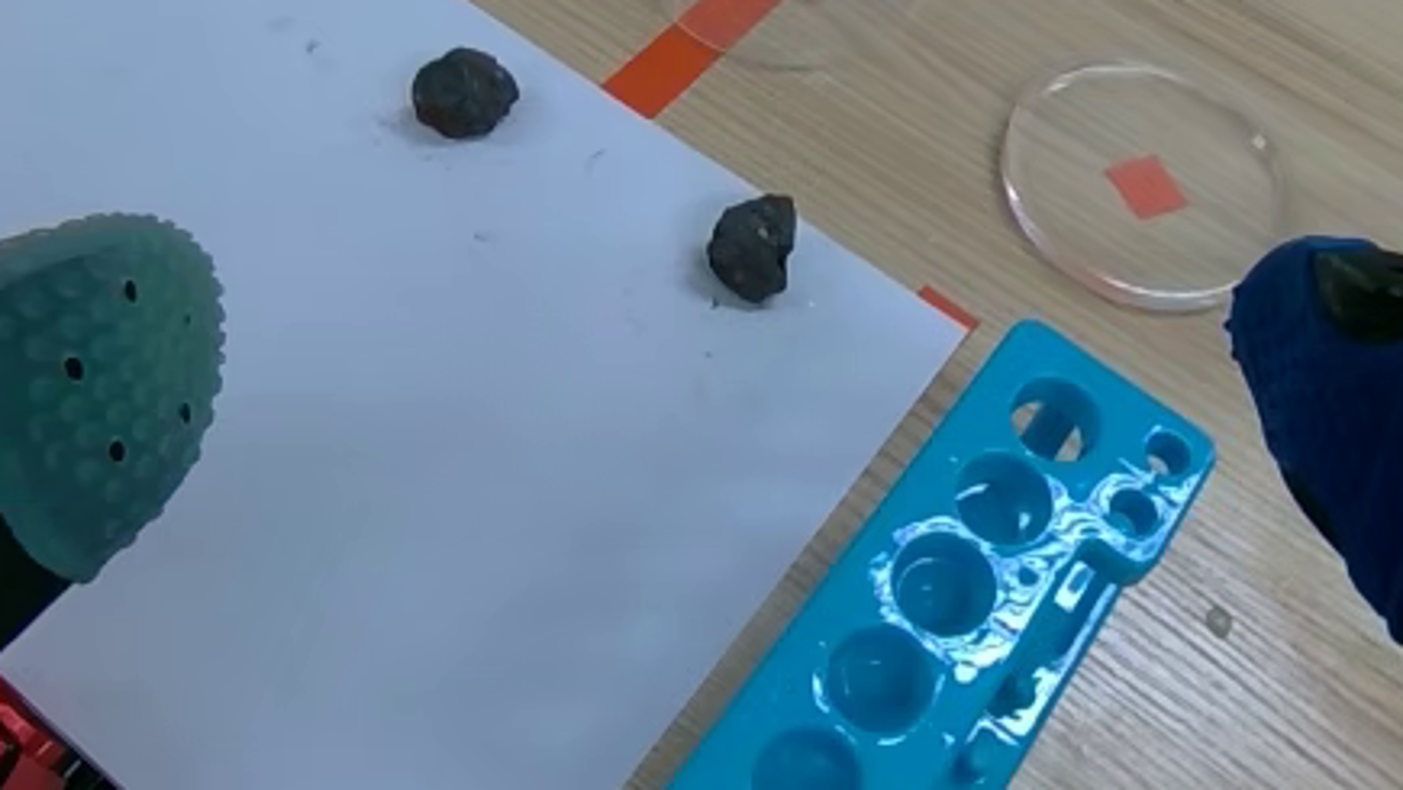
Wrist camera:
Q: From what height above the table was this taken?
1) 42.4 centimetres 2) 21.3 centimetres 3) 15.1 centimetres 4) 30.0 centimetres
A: 4)
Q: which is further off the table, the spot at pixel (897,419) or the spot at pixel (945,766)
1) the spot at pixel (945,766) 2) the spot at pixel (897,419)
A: 1)
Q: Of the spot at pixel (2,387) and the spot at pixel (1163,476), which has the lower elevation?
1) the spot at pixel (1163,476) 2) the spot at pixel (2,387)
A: 1)
